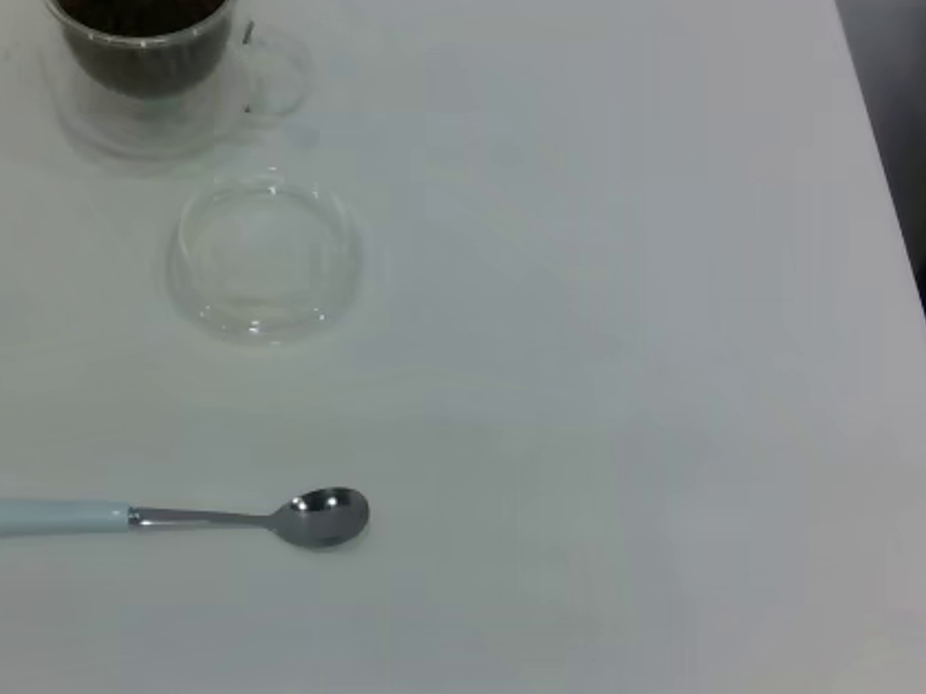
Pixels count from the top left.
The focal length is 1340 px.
Would the lid at pixel (263, 265) make it through a 0.2 meters-wide passage?
Answer: Yes
i need the depth for the spoon at pixel (331, 516)
Answer: 0.514 meters
Between the lid at pixel (263, 265) and the spoon at pixel (331, 516), what's the distance?
Answer: 0.131 meters
please estimate depth for the lid at pixel (263, 265)
Answer: 0.586 meters
